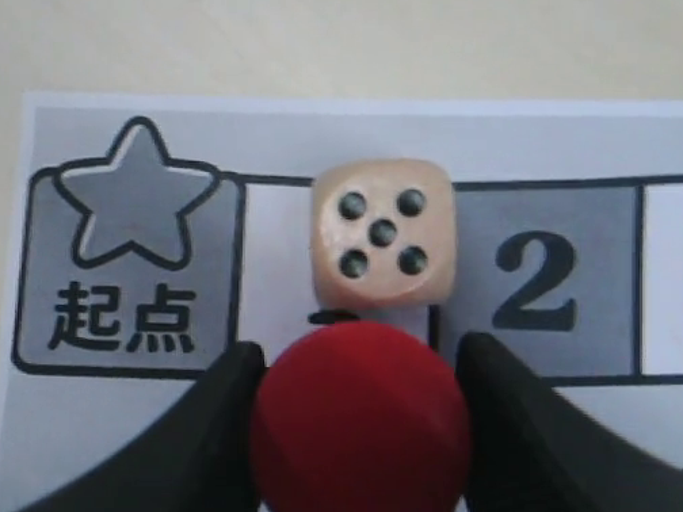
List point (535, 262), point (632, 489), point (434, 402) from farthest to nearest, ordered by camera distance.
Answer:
point (535, 262)
point (434, 402)
point (632, 489)

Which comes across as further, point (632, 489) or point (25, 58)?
point (25, 58)

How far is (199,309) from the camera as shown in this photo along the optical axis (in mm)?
161

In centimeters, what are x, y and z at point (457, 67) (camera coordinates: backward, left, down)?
(-16.2, -2.8, -4.6)

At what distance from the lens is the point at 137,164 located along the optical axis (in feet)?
0.537

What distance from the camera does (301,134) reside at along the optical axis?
162 mm

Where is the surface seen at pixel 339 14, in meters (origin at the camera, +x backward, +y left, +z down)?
(-0.164, 0.001, -0.060)

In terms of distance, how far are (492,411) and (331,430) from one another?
23mm

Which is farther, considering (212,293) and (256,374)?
(212,293)

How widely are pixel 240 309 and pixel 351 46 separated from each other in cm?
7.0

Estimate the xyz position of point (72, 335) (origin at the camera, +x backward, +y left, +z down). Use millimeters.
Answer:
(-161, 65, 19)

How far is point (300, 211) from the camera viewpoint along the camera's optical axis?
161mm

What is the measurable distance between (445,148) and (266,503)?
9.3 centimetres

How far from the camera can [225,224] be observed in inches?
6.37

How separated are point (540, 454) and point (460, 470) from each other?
0.024 metres

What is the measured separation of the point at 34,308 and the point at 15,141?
42 mm

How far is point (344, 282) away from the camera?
12.9 cm

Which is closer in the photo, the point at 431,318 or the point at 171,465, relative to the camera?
the point at 171,465

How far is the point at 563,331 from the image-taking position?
15.6 cm

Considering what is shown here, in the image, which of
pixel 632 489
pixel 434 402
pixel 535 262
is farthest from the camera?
pixel 535 262

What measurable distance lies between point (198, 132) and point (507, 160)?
0.247 feet

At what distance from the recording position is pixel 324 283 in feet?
0.430

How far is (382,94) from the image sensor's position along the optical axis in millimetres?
162
